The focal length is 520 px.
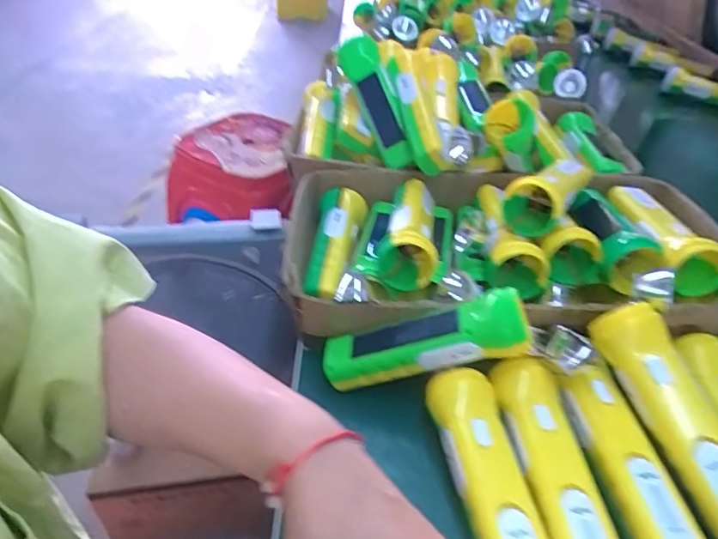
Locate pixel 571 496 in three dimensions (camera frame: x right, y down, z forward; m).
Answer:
(0.138, 0.147, 0.335)

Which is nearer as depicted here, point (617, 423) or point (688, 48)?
point (617, 423)

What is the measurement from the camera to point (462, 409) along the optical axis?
37.2cm

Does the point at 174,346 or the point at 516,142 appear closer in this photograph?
the point at 174,346

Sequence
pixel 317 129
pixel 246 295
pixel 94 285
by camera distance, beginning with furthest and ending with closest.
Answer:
pixel 246 295 > pixel 317 129 > pixel 94 285

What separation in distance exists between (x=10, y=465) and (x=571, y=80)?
0.895 metres

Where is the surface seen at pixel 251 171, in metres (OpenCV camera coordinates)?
(-0.241, -0.220, 1.154)

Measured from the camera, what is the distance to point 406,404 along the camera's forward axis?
1.366 feet

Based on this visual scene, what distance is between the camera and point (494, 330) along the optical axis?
1.254 ft

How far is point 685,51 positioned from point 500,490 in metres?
1.190

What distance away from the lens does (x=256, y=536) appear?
0.896m

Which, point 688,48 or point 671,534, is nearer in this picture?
point 671,534

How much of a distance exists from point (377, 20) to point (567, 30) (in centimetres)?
39.7

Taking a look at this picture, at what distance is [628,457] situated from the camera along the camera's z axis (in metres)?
0.360

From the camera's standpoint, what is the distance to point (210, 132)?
1261 millimetres

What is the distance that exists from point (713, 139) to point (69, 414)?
1.270 m

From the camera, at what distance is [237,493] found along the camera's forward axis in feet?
2.950

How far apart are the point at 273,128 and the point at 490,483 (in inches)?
46.76

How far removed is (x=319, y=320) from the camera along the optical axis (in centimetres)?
44.3

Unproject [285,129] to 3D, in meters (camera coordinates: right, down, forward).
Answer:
(-0.194, -0.371, 1.364)

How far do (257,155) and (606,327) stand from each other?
974 mm

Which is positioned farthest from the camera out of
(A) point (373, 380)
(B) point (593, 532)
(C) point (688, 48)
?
(C) point (688, 48)

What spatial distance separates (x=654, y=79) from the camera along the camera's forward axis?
1.227 m
